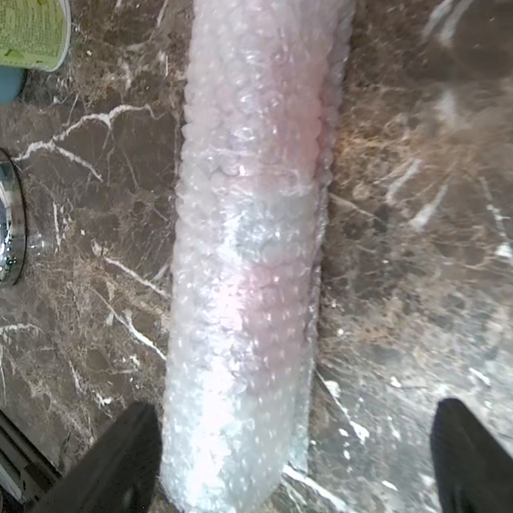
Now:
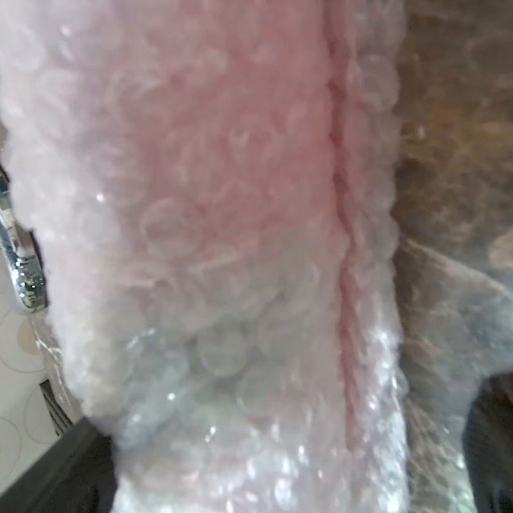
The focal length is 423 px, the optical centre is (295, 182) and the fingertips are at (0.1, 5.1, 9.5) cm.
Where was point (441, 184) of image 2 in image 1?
[338, 163]
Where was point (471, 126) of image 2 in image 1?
[350, 140]
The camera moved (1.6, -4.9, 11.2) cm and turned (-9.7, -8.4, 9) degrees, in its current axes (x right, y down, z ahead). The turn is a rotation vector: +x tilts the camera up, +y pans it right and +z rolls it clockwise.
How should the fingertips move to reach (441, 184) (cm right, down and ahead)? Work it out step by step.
Same point in image 1: (338, 163)
Lens distortion: small
Corrected for the turn = (338, 163) rotated by (9.7, 8.4, -9) degrees = (394, 77)
Parallax in y = 77 − 184 = -107 px
Pixels from centre = 77 − 182 = -105 px
Depth = (focal length × move down − pixels from centre × move ahead) / parallax = (423 × (-4.9) − (-105) × 11.2) / (-107) = (-2072.7 − (-1176)) / (-107) = -896.7 / (-107) = 8.4 cm
Right of the camera = (x − centre x) × depth / focal length = (441 − 295) × 8.4 / 423 = 2.9 cm
Down from the camera = (y − centre y) × depth / focal length = (184 − 182) × 8.4 / 423 = 0.0 cm
From the fingertips = (right, down, depth) − fingertips = (2.9, 0.0, 8.4) − (0.1, 5.1, 9.5) = (2.8, -5.1, -1.1) cm
Between the fingers? no
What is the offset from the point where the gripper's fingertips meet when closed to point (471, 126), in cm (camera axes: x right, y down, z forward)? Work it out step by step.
Same point in image 1: (350, 140)
Lens distortion: small, but non-square pixels can throw off triangulation
Estimated depth ≈ 8.0 cm
Right of the camera = (x − centre x) × depth / focal length = (471 − 295) × 8.0 / 423 = 3.3 cm
Down from the camera = (y − centre y) × depth / focal length = (126 − 182) × 8.0 / 423 = -1.1 cm
From the fingertips = (right, down, depth) − fingertips = (3.3, -1.1, 8.0) − (0.1, 5.1, 9.5) = (3.2, -6.2, -1.5) cm
Between the fingers? no
